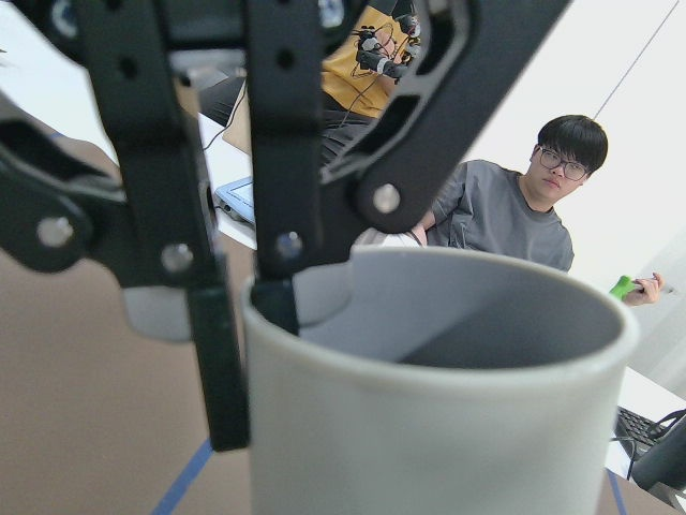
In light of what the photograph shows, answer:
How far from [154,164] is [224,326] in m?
0.03

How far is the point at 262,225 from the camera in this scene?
0.300 ft

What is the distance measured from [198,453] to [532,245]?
4.393 ft

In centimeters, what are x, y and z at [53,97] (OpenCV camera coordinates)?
(-57.2, -31.2, 97.1)

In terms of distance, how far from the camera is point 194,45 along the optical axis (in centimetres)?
8.0

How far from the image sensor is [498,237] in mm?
1476

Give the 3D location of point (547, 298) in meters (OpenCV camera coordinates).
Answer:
(0.054, 0.011, 0.132)

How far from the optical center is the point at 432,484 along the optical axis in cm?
8.4

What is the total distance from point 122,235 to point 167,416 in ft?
1.02

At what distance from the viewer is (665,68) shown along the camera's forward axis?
6.789 feet

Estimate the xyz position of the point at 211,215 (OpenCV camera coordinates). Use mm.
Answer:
(-26, -8, 97)

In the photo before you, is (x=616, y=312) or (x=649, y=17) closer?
(x=616, y=312)

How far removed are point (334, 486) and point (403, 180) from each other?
5.6cm

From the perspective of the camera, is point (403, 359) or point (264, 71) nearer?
point (264, 71)

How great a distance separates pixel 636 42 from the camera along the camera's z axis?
81.15 inches

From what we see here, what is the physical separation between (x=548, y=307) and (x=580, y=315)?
1.0 cm

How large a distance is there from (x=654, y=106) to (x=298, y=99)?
2524mm

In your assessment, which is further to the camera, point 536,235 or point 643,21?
point 643,21

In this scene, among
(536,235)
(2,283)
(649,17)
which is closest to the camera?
(2,283)

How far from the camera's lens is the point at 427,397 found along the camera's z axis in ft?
0.26

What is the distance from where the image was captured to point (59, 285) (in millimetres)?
419

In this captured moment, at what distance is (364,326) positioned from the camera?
0.512 ft

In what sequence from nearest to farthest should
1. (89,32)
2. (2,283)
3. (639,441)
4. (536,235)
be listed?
(89,32), (2,283), (639,441), (536,235)
